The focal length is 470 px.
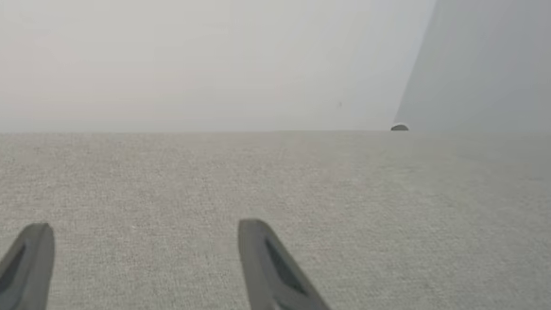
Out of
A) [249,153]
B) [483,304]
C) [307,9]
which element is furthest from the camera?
[307,9]

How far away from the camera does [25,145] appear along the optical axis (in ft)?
1.172

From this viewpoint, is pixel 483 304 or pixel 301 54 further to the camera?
pixel 301 54

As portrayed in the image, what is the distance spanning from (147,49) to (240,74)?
131mm

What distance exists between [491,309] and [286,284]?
0.234 metres

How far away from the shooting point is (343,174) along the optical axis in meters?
0.390

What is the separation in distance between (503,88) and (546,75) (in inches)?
2.18

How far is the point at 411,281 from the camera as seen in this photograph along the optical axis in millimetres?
290

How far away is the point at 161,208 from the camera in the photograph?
0.990 ft

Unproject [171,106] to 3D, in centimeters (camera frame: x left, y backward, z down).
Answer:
(13.8, -61.2, -6.8)

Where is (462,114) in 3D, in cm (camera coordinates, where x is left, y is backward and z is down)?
(-26.6, -76.7, -6.1)

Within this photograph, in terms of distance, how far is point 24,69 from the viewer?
0.511 meters

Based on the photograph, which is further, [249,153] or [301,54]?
[301,54]

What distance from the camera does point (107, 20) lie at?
525 mm

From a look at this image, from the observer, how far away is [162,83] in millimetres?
592

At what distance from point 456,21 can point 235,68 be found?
0.304 metres

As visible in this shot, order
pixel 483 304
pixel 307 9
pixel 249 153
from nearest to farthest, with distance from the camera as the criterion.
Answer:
1. pixel 483 304
2. pixel 249 153
3. pixel 307 9

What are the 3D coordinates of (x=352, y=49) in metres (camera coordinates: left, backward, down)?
(-0.099, -0.676, -0.146)

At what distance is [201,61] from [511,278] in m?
0.415

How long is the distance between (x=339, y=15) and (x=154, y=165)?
390mm

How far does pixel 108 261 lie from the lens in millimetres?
249

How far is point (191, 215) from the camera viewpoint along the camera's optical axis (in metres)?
0.300
